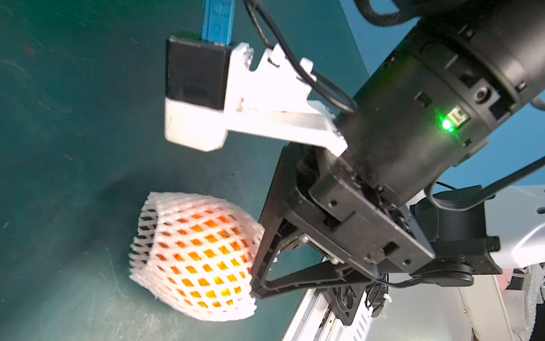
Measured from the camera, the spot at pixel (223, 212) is 6.9 inches away.
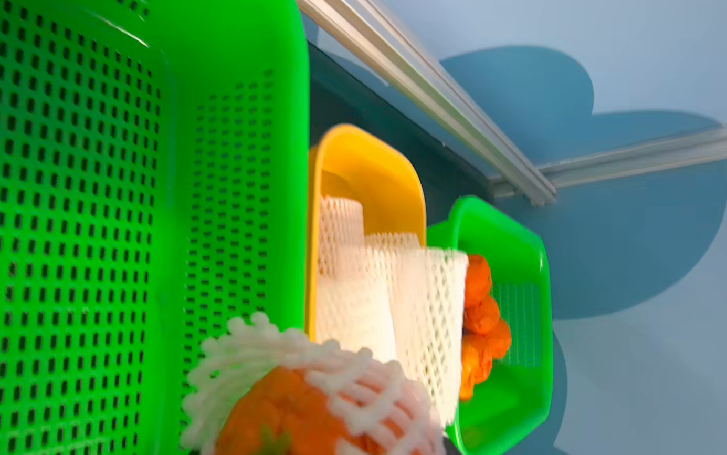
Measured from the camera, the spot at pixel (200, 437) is 3.0 inches away.
